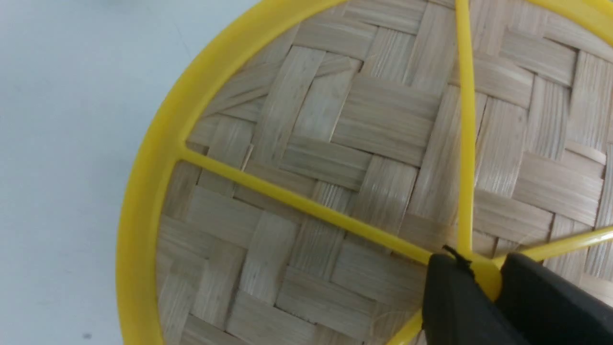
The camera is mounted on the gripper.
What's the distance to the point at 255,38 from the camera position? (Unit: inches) Roughly 6.1 inches from the viewpoint.
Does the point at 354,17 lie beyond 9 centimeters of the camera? yes
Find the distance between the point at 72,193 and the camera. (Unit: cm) Close to 34.5 centimeters.
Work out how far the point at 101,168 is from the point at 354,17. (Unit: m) Best guess: 0.272 meters.
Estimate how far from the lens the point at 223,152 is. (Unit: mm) 148 millimeters.
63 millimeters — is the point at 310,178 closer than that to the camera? no
